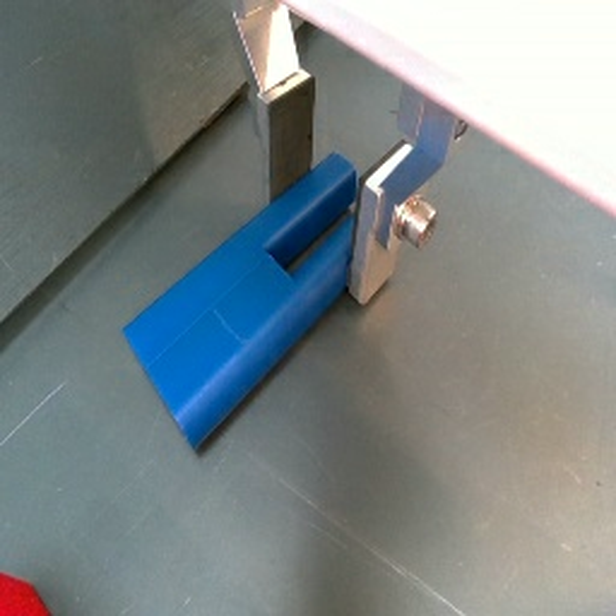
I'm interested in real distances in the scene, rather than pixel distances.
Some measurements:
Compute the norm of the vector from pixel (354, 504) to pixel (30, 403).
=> ~11.2 cm
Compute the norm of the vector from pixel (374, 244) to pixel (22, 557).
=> ~12.7 cm
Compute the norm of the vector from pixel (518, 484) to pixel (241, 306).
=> ~9.6 cm
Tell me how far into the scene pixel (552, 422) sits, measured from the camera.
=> ~11.8 cm
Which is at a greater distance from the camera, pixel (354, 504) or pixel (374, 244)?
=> pixel (374, 244)
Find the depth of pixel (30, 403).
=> ~12.8 cm
